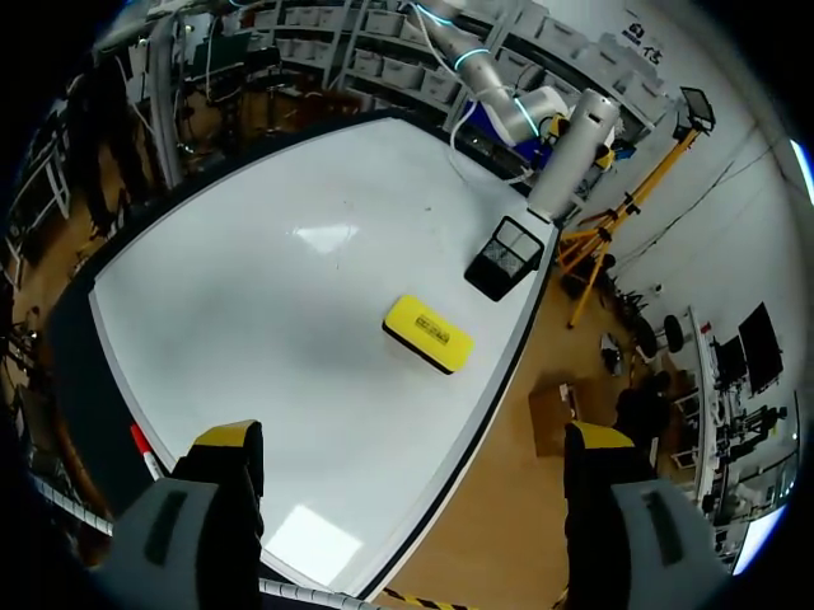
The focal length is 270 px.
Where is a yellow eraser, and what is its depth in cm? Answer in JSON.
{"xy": [411, 323], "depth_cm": 31.8}
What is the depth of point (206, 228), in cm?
31.0
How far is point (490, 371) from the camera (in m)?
0.351
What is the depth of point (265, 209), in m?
0.360
